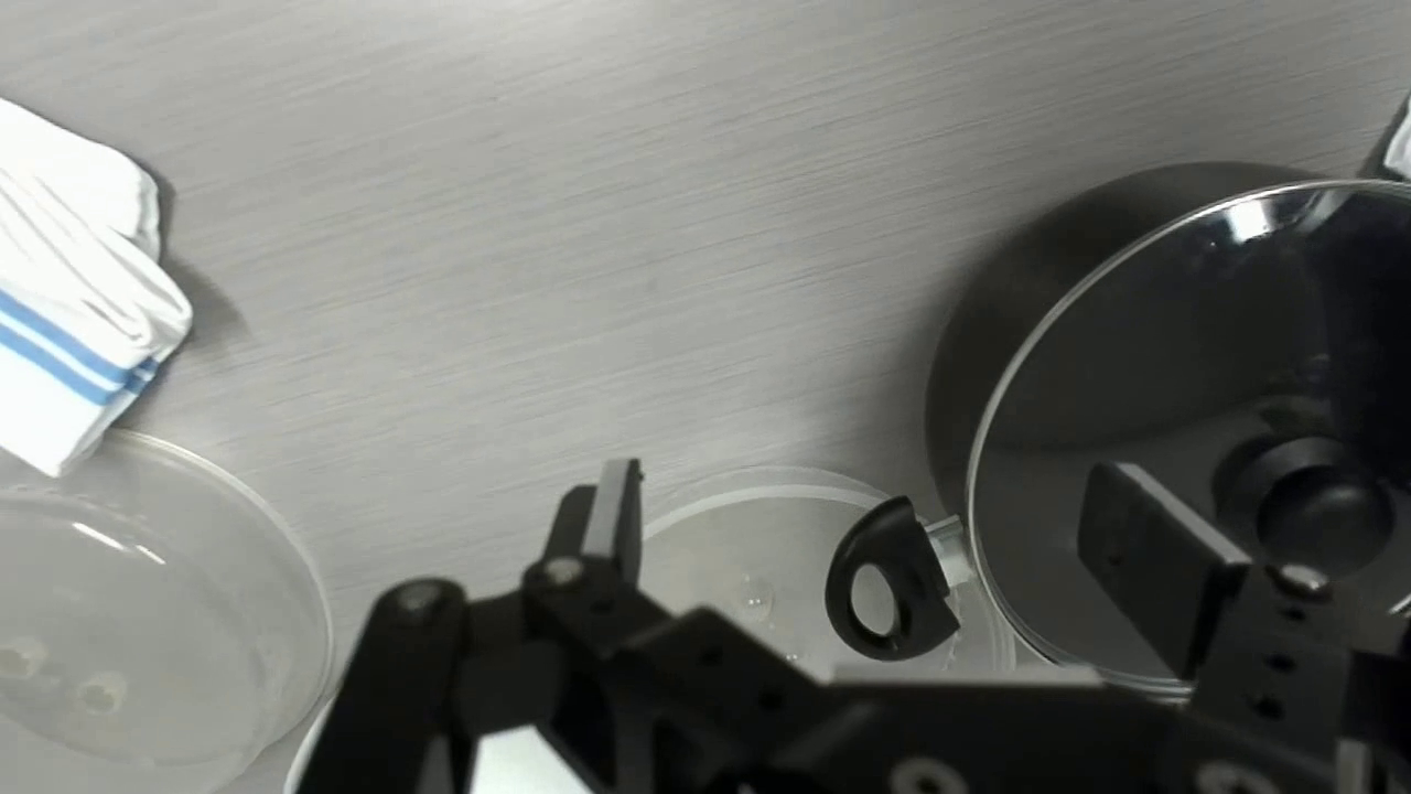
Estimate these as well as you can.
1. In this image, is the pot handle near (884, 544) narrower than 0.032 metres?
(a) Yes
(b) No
b
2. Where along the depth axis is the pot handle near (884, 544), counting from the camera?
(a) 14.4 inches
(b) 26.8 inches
a
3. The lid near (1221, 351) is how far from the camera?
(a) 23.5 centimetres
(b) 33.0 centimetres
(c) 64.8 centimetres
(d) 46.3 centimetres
b
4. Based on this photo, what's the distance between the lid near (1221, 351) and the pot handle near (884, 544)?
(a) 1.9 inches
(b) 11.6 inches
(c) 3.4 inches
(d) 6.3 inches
d
